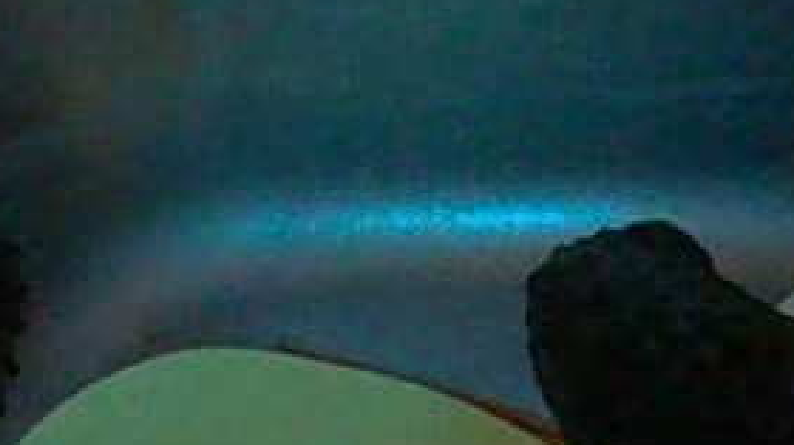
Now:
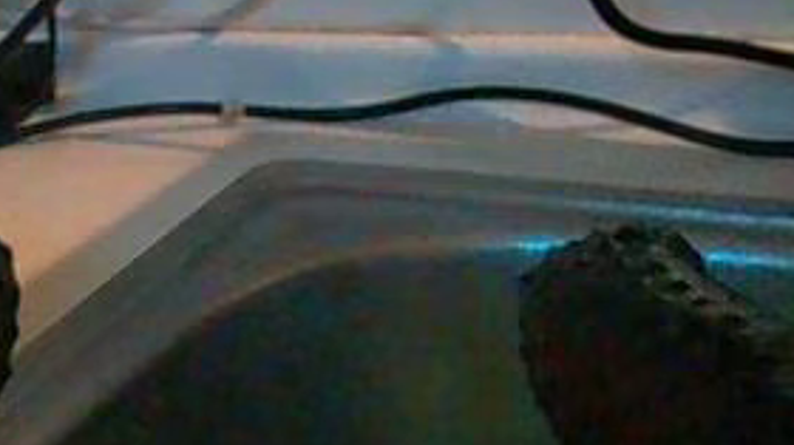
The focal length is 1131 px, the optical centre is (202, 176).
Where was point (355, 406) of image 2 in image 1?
[55, 55]
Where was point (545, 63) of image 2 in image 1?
out of view
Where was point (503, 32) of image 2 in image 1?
out of view
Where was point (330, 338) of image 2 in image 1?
out of view
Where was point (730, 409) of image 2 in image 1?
on the gripper
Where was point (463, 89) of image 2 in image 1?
out of view
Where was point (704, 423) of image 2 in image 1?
on the gripper
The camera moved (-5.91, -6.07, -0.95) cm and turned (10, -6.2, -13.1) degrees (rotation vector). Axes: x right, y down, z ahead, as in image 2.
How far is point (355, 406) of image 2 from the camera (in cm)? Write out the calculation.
In image 1: (55, 55)
Lens distortion: small
With the camera's turn undone = (55, 55) rotated by (-10, 6.2, 13.1) degrees = (186, 236)
Parallax in y = 236 - 406 = -170 px
Pixels from centre = 236 - 176 = 60 px
Depth = (focal length · move down - pixels from centre · move ahead) / parallax = (1131 · (-6.07) - 60 · (-0.95)) / (-170) = (-6865.17 - (-57)) / (-170) = -6808.17 / (-170) = 40.0 cm
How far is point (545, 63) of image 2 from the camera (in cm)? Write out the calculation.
In image 1: out of view, so can't triangulate
Estimated depth ≈ 44.5 cm
